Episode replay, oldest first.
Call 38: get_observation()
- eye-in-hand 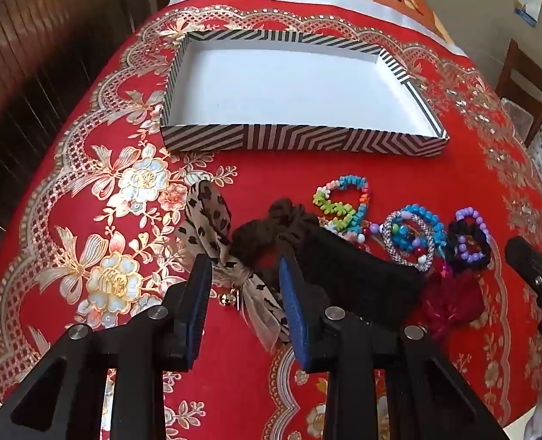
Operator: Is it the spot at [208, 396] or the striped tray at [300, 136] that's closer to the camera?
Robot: spot at [208, 396]
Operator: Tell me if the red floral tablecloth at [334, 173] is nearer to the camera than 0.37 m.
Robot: Yes
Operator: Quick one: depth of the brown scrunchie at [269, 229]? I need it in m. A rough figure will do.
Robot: 0.20
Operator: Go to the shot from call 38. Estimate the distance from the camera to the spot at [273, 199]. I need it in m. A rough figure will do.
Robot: 0.24
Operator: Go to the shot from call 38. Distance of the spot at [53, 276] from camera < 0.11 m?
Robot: No
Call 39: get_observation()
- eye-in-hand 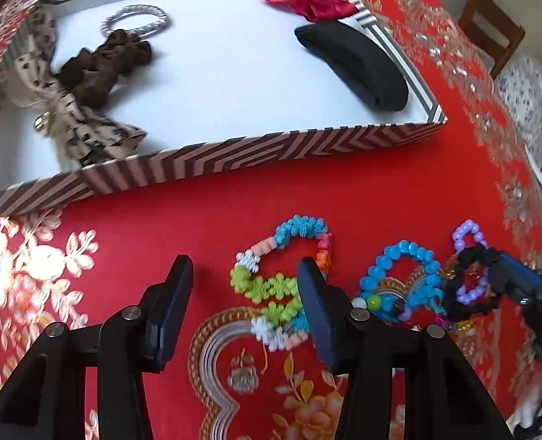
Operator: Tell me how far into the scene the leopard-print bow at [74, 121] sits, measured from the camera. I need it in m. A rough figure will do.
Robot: 0.11
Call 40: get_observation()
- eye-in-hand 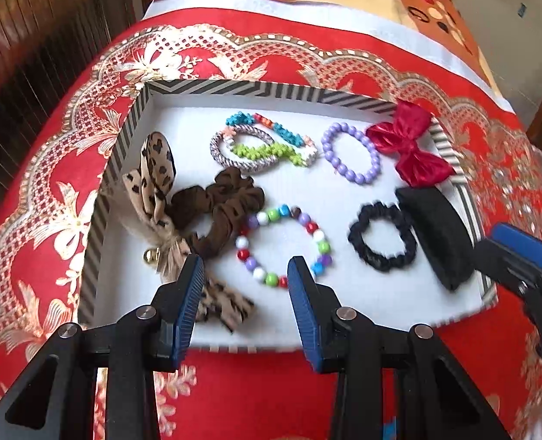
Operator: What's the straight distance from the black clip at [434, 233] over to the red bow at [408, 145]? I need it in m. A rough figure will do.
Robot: 0.09
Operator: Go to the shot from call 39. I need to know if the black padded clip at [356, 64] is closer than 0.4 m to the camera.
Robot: Yes
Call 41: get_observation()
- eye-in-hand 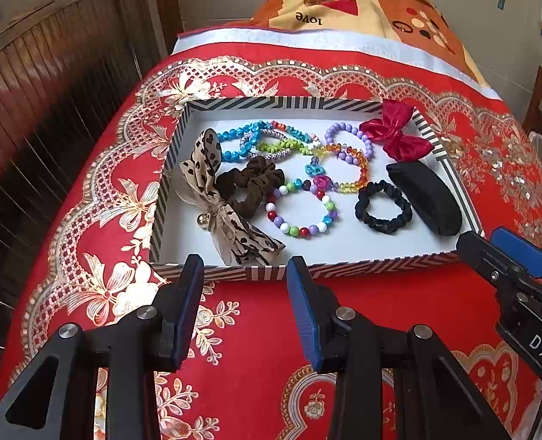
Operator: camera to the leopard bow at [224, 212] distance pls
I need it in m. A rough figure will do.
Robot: 0.24
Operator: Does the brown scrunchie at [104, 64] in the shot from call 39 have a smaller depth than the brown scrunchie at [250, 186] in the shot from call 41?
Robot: Yes
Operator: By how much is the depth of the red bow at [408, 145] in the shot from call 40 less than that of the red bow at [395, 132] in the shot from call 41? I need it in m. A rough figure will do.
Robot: 0.06
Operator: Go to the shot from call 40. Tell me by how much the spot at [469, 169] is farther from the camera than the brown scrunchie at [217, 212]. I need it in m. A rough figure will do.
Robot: 0.11
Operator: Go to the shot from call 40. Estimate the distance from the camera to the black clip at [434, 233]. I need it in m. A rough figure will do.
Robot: 0.20
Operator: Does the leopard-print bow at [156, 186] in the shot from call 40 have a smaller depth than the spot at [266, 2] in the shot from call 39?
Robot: Yes
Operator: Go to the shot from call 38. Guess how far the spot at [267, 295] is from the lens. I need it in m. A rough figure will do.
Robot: 0.18
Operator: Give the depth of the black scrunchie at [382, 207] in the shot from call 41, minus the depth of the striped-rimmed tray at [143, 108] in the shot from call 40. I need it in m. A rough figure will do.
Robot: 0.06
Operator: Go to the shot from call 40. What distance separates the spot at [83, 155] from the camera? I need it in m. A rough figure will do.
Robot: 0.21
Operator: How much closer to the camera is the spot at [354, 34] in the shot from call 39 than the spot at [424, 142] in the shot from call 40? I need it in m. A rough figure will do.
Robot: 0.10
